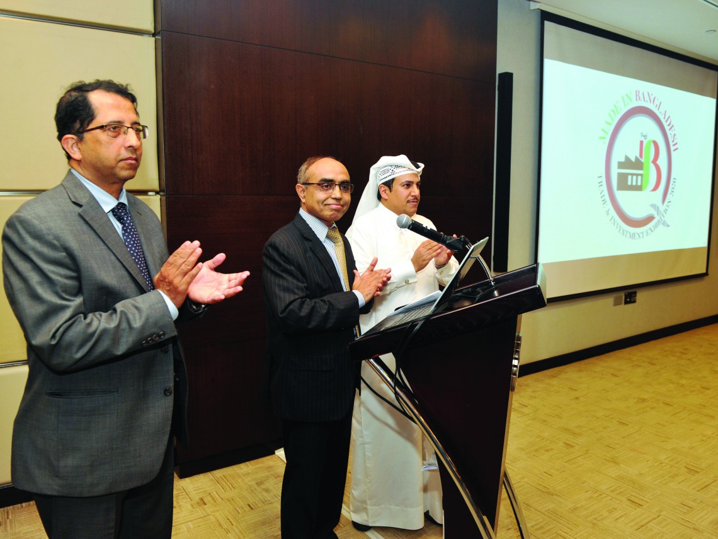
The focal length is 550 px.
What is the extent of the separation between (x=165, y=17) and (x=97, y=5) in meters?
0.29

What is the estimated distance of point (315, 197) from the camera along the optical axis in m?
1.98

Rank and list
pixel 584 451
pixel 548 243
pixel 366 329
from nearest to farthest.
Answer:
1. pixel 366 329
2. pixel 584 451
3. pixel 548 243

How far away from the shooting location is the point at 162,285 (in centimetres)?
130

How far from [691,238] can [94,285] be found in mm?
6237

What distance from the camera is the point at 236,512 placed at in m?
2.42

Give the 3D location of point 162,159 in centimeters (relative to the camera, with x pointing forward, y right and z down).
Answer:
(259, -93, -52)

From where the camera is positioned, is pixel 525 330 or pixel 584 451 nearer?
pixel 584 451

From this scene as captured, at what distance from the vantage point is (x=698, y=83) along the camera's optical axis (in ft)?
18.7

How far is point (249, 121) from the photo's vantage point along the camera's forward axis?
2772 millimetres

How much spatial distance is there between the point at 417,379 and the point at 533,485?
5.44 feet

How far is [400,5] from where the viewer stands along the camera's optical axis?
3253mm

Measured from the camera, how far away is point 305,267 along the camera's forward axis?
188 cm

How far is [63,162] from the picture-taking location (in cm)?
243

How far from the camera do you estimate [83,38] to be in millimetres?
2419

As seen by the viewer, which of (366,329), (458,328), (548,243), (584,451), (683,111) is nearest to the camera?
(458,328)

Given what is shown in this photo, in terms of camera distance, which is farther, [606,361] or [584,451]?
[606,361]

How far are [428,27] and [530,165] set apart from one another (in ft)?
4.77

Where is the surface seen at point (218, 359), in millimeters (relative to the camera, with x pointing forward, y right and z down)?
(2805, -724, 460)

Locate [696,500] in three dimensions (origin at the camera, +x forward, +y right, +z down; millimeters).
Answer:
(2541, 1572, 1075)

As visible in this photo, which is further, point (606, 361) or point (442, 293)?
point (606, 361)

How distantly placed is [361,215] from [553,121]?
2.50 metres

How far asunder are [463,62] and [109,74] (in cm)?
217
